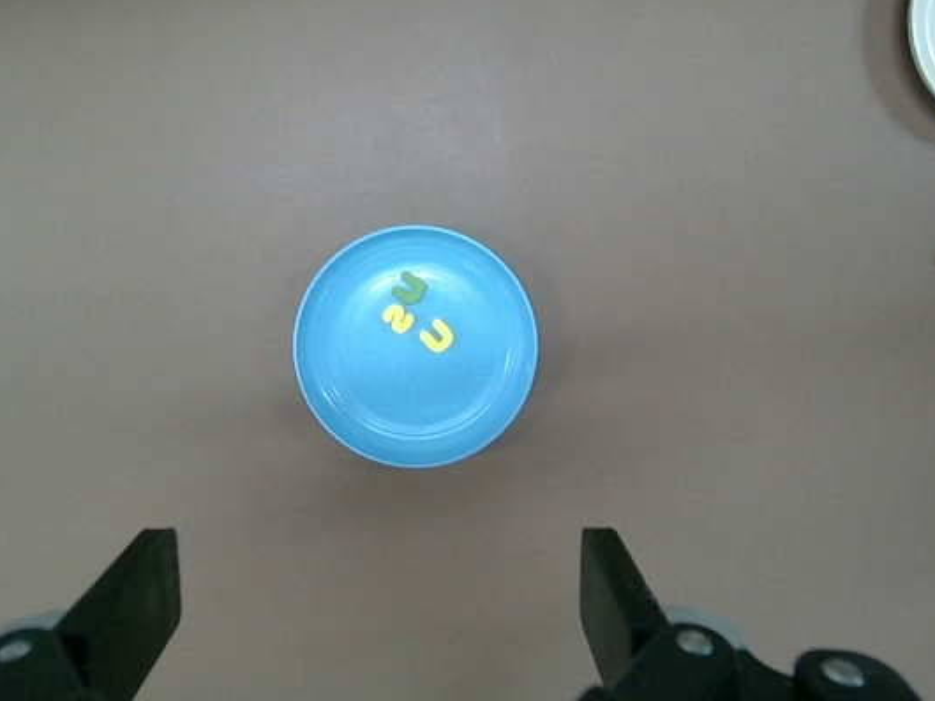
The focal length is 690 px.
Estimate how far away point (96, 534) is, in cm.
58.5
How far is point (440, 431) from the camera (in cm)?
57.0
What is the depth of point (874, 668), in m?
0.095
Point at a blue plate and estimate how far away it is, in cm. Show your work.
Location: (413, 325)
Edges: (293, 346), (537, 346)
Apparent span = 537 - 293 = 244 px
Physical span ≈ 19.7 cm
Distance from the camera = focal length * physical span / apparent span = 690 * 19.7 / 244 = 55.7 cm
